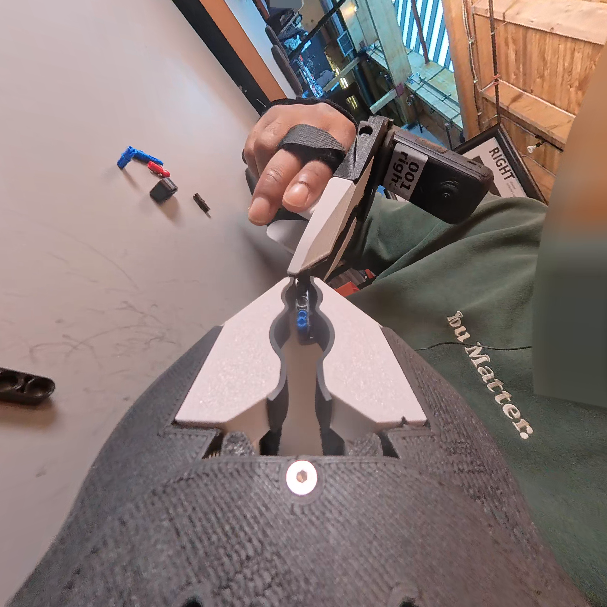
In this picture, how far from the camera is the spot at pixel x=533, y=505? 19.0 centimetres
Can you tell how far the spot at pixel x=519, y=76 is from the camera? 382.6 centimetres
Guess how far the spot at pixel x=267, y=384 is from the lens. 7.3 centimetres
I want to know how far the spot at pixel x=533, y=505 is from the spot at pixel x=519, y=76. 594.4 centimetres
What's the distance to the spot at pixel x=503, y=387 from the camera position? 23.3 centimetres
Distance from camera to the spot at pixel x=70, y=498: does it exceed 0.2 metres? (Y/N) N
